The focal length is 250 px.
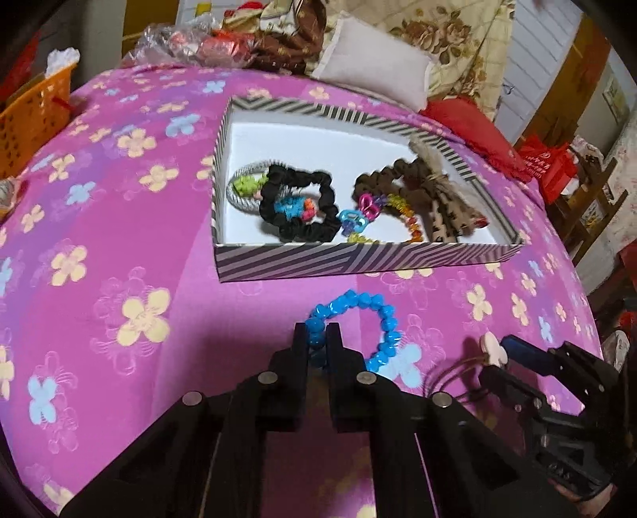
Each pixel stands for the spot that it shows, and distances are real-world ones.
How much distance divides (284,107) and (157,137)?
154mm

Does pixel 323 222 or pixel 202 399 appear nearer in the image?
pixel 202 399

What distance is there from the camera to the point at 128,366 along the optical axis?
0.315ft

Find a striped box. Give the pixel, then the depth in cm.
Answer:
(358, 259), 14.9 cm

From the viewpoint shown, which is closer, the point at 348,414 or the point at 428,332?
the point at 348,414

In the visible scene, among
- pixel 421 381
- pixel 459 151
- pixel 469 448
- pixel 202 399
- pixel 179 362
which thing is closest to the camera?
pixel 469 448

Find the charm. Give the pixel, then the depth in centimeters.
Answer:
[492, 346], 13.5 centimeters

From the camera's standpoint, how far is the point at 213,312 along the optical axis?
0.426ft

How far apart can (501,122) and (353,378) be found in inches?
54.96

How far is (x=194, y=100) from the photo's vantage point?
0.28 meters

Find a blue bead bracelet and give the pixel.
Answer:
[374, 318]

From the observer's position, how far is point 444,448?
0.05 meters

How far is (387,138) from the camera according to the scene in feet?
1.04

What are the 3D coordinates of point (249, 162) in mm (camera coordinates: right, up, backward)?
(-65, 99, -210)

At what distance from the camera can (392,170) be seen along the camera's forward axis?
8.77 inches

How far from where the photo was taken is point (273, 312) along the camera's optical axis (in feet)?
0.46

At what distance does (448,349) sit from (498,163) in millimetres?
664

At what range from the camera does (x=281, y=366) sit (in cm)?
8.6

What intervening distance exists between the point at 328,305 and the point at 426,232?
136 millimetres

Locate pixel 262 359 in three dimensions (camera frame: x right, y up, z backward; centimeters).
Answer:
(-3.0, -4.9, -12.3)
